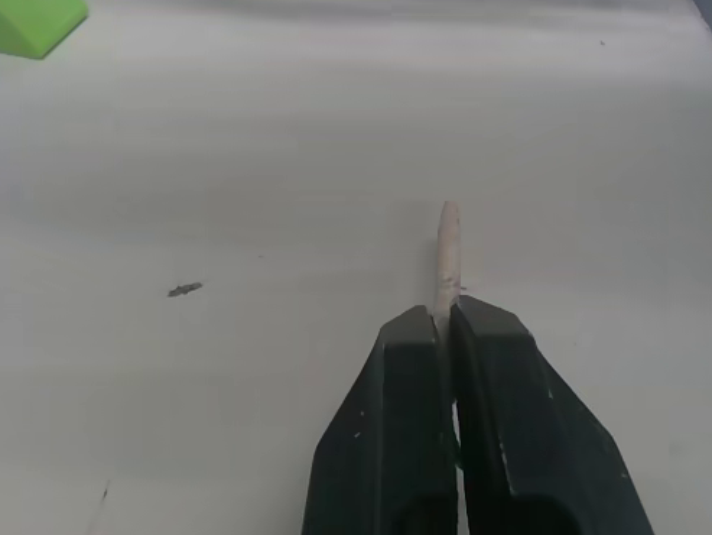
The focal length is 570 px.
[request] Camera distance of the spot at pixel (520, 12)?
(A) 21.6 cm
(B) 12.8 cm
(C) 7.6 cm
(D) 4.5 cm
[reply] A
[request] Between the spot at pixel (676, 41) and the spot at pixel (221, 256), what's the distance?
(A) 18.3 cm
(B) 11.5 cm
[reply] A
[request] am i right that the spot at pixel (269, 266) is further from camera than the spot at pixel (357, 94)
(A) No
(B) Yes
[reply] A
[request] checking depth order, the spot at pixel (445, 324) or the spot at pixel (676, 41) nearer the camera?
(A) the spot at pixel (445, 324)
(B) the spot at pixel (676, 41)
[reply] A
[request] How far away from the viewer does the spot at pixel (221, 256) sit?
(A) 14.2 cm
(B) 8.8 cm
(C) 36.9 cm
(D) 22.9 cm
[reply] A
[request] Guess how far the spot at pixel (543, 44) is from the lens.
(A) 20.2 cm
(B) 172.9 cm
(C) 41.3 cm
(D) 84.5 cm
[reply] A
